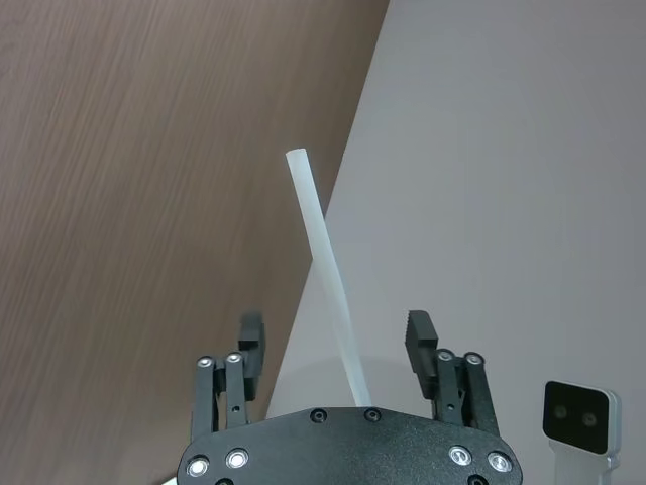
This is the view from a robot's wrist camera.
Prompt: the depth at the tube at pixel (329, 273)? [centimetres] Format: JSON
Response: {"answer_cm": 16.6}

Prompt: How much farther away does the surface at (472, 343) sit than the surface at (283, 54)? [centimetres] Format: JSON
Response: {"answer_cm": 17.7}

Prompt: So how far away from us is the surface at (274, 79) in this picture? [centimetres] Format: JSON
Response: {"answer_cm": 58.9}

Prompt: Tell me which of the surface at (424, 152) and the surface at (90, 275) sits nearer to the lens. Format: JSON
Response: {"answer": "surface at (90, 275)"}

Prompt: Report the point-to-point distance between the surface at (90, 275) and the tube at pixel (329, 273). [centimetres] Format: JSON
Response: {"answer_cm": 32.5}

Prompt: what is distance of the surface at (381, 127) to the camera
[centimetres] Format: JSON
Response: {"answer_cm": 87.5}

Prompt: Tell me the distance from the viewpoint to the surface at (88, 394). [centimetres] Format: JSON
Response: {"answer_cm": 42.6}

